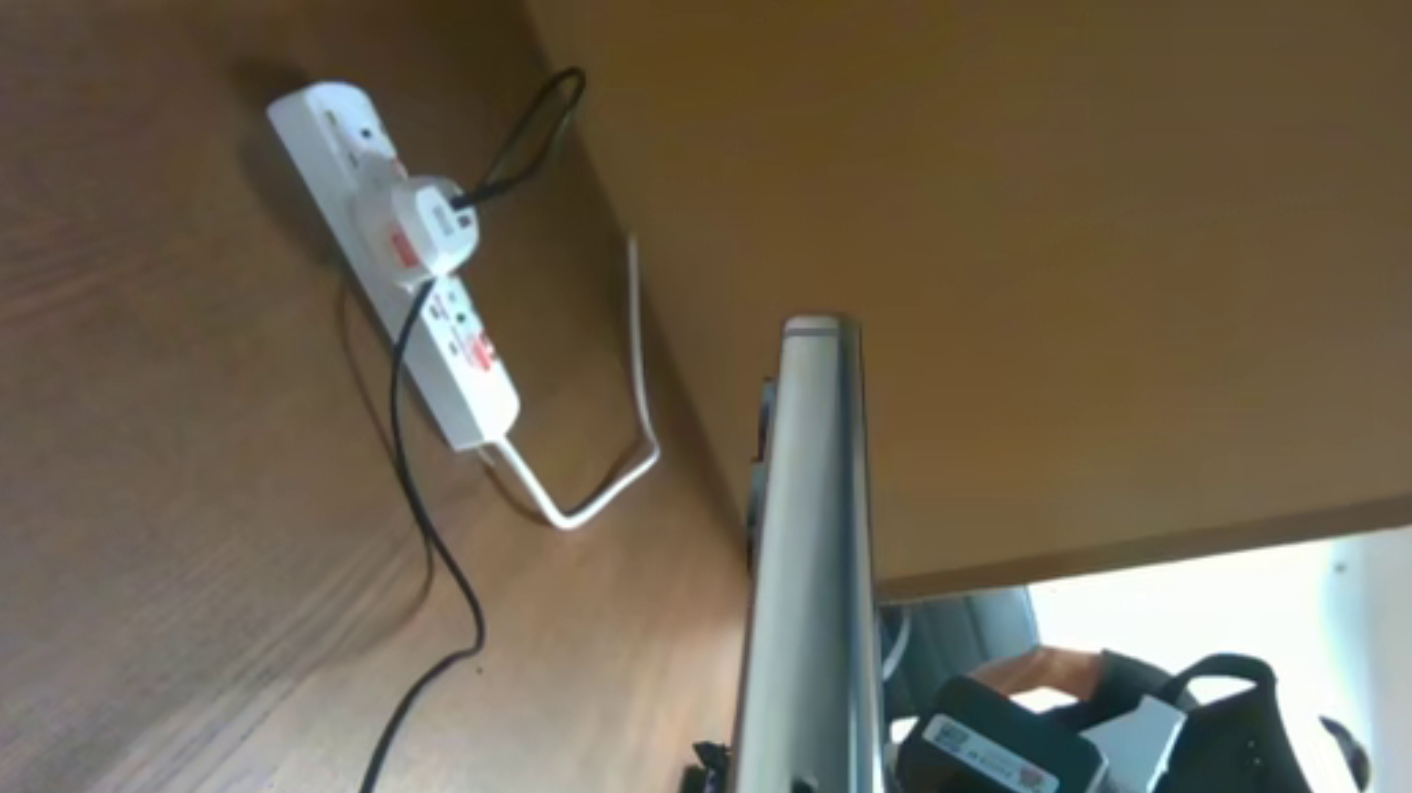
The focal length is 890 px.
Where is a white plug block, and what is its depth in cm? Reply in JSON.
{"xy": [327, 124], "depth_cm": 45.4}
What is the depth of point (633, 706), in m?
0.671
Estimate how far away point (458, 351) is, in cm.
51.7
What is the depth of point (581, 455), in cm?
68.7
